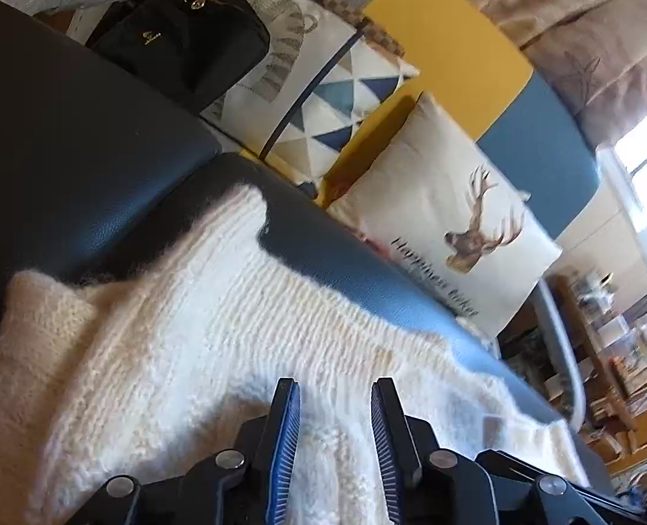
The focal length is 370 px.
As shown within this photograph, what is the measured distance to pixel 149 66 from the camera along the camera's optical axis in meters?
0.45

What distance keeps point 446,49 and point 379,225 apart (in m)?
0.41

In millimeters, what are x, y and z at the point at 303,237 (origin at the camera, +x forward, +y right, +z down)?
(261, -14, -18)

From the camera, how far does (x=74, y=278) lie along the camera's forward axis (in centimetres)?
13.5

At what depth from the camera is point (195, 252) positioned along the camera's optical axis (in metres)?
0.13

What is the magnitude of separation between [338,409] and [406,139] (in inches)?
24.24

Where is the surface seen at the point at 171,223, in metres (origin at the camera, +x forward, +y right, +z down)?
(0.192, -0.085, -0.023)

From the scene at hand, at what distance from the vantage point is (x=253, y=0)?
0.52 metres

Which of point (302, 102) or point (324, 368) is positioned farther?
point (302, 102)

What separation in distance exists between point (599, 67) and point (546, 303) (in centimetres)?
61.8

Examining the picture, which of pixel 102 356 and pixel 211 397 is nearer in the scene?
pixel 102 356

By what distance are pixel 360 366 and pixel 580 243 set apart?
1316 mm

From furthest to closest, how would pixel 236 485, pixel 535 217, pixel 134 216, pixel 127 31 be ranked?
pixel 535 217 > pixel 127 31 > pixel 134 216 > pixel 236 485

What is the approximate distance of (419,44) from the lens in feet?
2.08

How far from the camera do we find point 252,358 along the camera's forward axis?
0.441 ft

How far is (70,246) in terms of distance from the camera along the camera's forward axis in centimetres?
14.1

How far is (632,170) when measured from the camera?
3.170 feet

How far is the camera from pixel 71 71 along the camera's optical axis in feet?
0.69

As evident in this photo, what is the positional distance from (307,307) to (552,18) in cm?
96.9

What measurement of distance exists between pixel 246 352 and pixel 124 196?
0.387ft

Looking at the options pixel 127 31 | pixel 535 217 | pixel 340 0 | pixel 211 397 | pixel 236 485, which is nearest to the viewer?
pixel 236 485

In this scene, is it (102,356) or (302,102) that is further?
(302,102)

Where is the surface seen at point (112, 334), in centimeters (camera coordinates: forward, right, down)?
(9.4, -6.3, 2.0)
